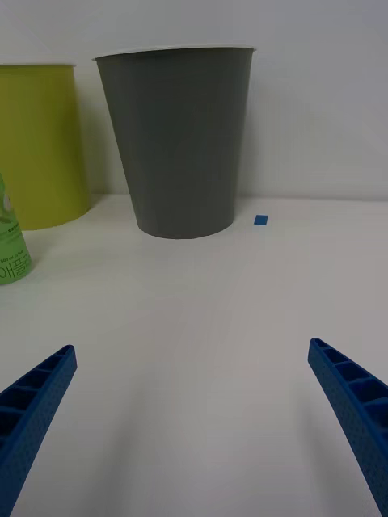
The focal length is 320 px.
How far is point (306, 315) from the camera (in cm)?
29.9
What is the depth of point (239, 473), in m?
0.184
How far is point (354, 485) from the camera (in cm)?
17.6
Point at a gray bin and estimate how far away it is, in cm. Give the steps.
Pixel: (178, 133)
Endpoints: (174, 49), (184, 237)
Apparent span = √((184 - 174)² + (237 - 49)²) = 188 px
Real span ≈ 22.6 cm
Distance = focal length · real span / apparent span = 320 · 22.6 / 188 = 38.5 cm
